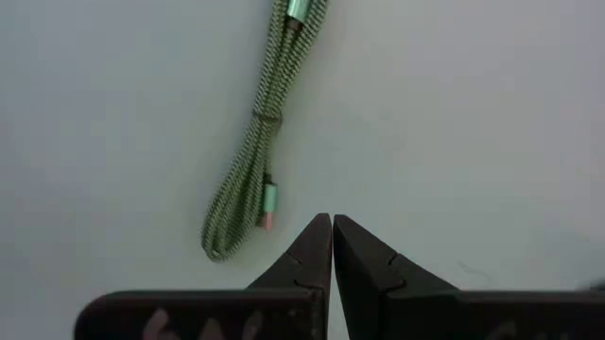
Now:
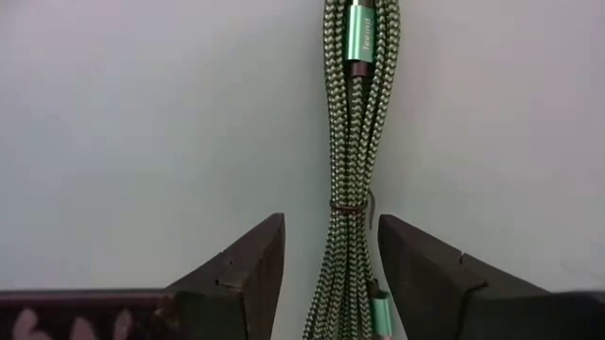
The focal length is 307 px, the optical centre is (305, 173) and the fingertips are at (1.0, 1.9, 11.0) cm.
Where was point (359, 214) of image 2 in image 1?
[270, 125]
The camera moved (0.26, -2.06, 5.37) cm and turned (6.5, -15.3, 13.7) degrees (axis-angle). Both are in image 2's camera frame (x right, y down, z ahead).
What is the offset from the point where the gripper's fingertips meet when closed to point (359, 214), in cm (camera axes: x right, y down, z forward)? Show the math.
In image 1: (270, 125)
Lens distortion: small
With the camera's turn undone = (270, 125) rotated by (-6.5, 15.3, -13.7) degrees = (346, 160)
Disparity in y = 160 − 214 = -54 px
Pixels from centre = 160 − 173 = -13 px
Depth = (focal length × move down − pixels from centre × move ahead) / disparity = (307 × (-2.06) − (-13) × 5.37) / (-54) = (-632.42 − (-69.81)) / (-54) = -562.61 / (-54) = 10.4 cm
Right of the camera = (x − centre x) × depth / focal length = (359 − 305) × 10.4 / 307 = 1.8 cm
Down from the camera = (y − centre y) × depth / focal length = (214 − 173) × 10.4 / 307 = 1.4 cm
From the fingertips = (right, down, depth) − fingertips = (1.8, 1.4, 10.4) − (1.0, 1.9, 11.0) = (0.8, -0.5, -0.6) cm
Between the fingers? yes
